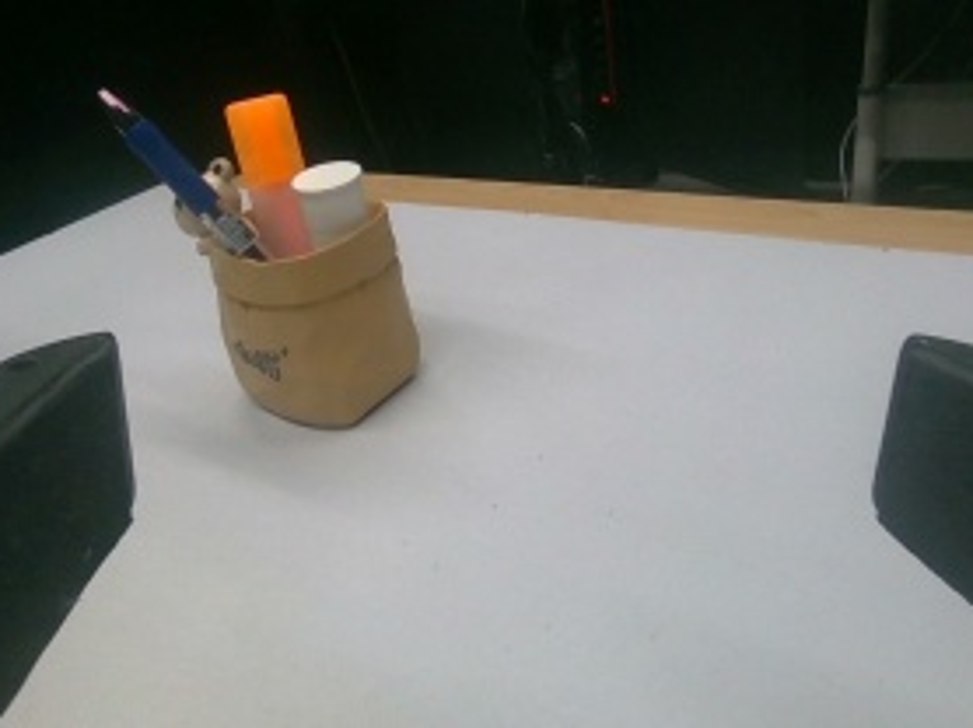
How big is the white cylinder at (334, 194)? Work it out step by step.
Physical size ≈ 2.6 cm
Edges: (320, 166), (350, 226)
Apparent size = √((350 - 320)² + (226 - 166)²) = 67 px
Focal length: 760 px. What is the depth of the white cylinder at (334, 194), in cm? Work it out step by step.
Distance = focal length × physical size / apparent size = 760 × 2.6 / 67 = 29.5 cm
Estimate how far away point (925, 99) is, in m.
1.459
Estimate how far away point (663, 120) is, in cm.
201.6
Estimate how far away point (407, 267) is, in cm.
44.3
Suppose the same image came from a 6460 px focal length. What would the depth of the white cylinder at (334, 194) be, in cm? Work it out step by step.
Distance = focal length × physical size / apparent size = 6460 × 2.6 / 67 = 250.7 cm
